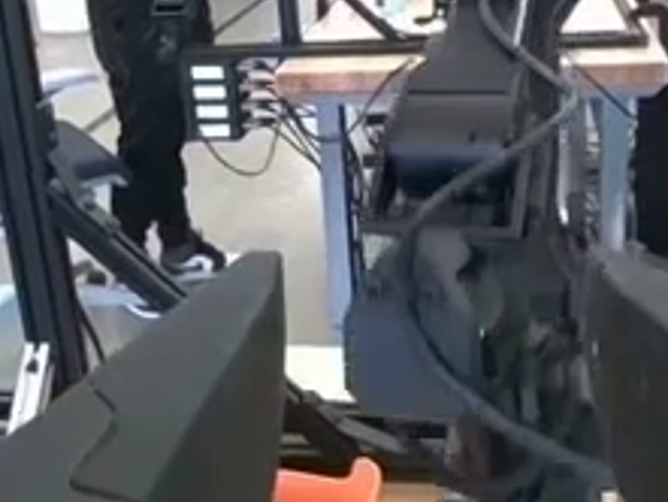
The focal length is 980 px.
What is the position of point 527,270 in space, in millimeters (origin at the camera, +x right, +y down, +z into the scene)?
(88, 8, 444)

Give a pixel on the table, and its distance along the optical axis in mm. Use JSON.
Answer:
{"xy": [349, 71], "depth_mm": 1934}

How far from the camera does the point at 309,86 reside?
1.95 m

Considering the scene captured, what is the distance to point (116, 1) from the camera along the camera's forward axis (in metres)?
2.12

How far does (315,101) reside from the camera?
1.96 meters

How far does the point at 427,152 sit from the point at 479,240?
0.05 metres

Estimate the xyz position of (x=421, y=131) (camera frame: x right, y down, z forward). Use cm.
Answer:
(4.3, -5.9, 47.0)

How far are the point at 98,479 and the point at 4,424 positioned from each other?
0.82 m

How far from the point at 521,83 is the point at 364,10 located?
1600 millimetres

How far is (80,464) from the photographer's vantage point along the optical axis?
0.06m

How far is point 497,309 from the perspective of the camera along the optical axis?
432 mm

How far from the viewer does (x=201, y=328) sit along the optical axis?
84 mm

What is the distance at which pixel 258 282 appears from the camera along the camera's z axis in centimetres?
9.8

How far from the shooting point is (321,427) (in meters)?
0.74
